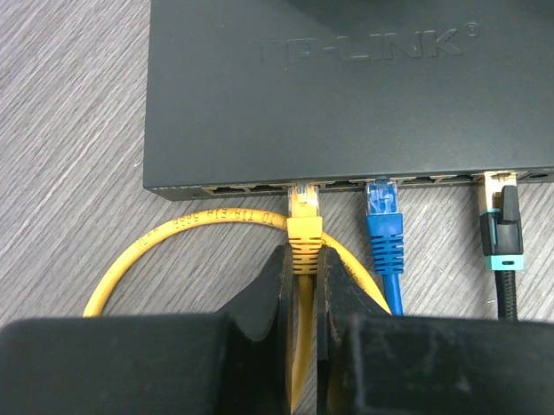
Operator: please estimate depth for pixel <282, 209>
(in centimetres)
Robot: 15.9 centimetres
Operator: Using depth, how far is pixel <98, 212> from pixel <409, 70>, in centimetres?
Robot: 13.9 centimetres
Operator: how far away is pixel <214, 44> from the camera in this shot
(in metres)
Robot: 0.148 metres
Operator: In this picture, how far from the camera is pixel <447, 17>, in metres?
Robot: 0.137 metres
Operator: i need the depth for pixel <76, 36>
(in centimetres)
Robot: 18.8 centimetres
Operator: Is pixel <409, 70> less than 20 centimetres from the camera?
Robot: yes
